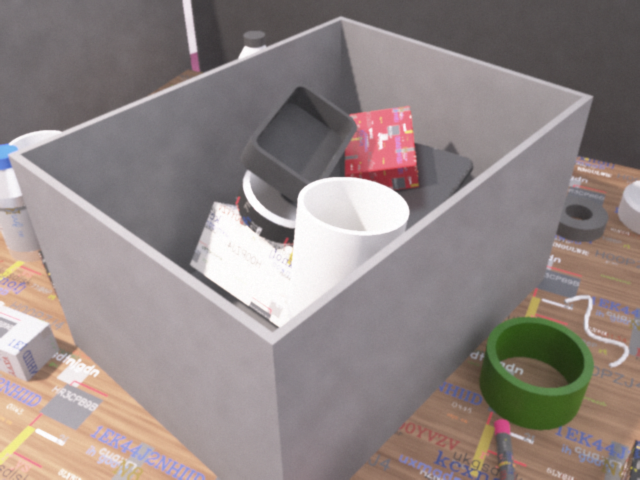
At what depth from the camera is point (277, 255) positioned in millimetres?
620

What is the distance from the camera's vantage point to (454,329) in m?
0.58

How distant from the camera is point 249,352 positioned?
0.39 meters

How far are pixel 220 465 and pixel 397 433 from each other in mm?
155

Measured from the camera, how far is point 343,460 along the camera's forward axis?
1.691 feet

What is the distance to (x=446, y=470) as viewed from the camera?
1.800ft

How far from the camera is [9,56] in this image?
829 mm

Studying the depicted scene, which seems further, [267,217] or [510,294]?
[510,294]

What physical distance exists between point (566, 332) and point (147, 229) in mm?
411

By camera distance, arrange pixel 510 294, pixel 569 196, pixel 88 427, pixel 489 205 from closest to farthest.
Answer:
pixel 489 205 → pixel 88 427 → pixel 510 294 → pixel 569 196

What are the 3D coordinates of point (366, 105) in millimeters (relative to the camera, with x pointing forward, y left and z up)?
(782, -55, 159)

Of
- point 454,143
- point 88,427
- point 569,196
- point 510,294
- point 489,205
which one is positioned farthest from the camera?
point 569,196

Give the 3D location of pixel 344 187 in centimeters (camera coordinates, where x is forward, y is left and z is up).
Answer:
(52.7, -1.9, 4.2)

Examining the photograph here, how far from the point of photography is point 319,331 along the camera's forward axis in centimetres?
39.8

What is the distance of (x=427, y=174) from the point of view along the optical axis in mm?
648

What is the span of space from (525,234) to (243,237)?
0.875 ft

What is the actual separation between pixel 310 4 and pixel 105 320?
26.87 inches

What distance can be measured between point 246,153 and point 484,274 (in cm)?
23.1

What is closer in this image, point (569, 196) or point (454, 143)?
point (454, 143)

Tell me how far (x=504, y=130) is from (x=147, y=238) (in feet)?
1.23

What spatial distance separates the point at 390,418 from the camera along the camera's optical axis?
21.82 inches

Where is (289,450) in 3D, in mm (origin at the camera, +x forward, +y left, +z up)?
(437, 20, -139)

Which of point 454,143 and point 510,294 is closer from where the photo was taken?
point 510,294
